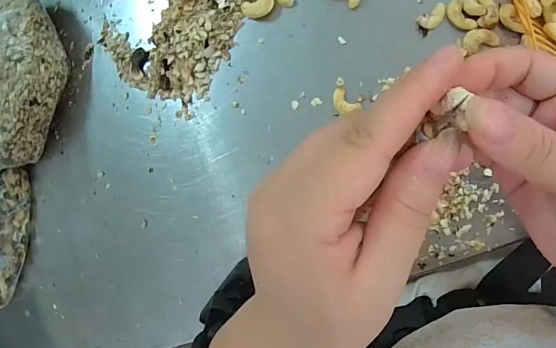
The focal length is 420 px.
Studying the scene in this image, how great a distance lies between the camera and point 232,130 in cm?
32.7

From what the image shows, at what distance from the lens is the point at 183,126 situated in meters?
0.340

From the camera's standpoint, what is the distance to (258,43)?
320 millimetres

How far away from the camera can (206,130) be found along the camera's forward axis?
33.3cm

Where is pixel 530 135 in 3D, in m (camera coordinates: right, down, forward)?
(0.076, -0.013, 0.111)

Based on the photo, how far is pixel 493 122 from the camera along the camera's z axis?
0.363 feet

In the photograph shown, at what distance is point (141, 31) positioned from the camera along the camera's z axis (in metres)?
0.357

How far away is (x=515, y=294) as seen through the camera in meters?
0.242

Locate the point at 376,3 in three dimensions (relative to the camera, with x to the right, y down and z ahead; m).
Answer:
(0.065, -0.128, 0.291)

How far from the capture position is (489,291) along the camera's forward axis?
25.9 cm

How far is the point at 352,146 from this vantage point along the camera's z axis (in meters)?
0.121

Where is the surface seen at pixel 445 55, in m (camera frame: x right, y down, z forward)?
(0.049, -0.037, 0.117)
